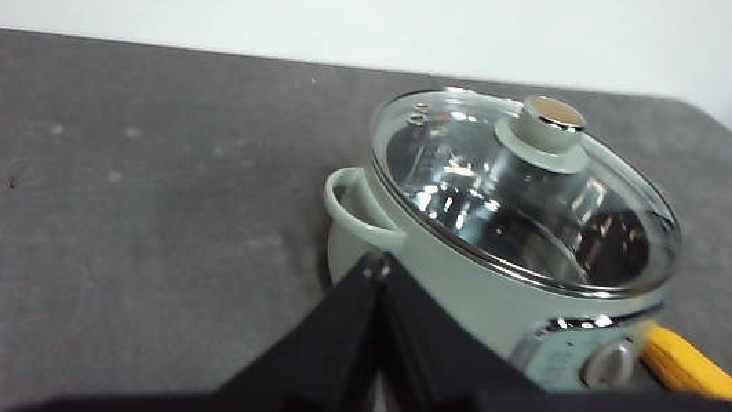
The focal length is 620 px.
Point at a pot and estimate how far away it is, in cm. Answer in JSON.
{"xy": [536, 236], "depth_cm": 55.6}
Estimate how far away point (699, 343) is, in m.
0.573
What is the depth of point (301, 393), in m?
0.076
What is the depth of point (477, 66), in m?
0.973
